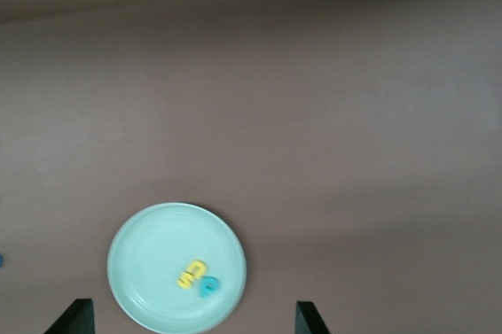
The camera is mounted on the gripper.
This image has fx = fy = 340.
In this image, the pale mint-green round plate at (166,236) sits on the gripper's left.
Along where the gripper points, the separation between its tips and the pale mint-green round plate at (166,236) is 348 millimetres.
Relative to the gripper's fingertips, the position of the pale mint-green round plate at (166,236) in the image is higher.
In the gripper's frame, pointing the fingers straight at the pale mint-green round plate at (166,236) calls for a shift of 67 millimetres to the left and 59 millimetres down.
